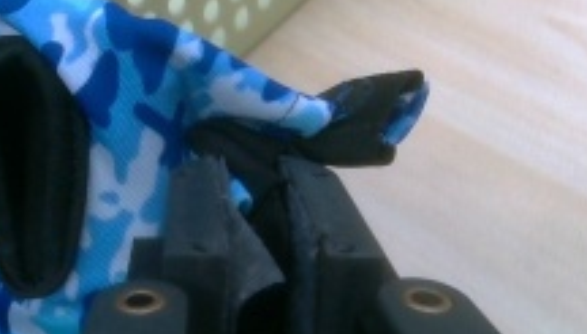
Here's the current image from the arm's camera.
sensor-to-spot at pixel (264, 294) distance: 83 mm
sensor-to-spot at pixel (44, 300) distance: 125 mm
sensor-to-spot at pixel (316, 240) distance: 76 mm
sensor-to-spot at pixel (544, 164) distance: 223 mm
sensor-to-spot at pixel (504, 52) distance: 255 mm
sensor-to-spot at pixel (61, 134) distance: 97 mm
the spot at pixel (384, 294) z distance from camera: 72 mm
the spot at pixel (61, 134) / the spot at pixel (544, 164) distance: 178 mm
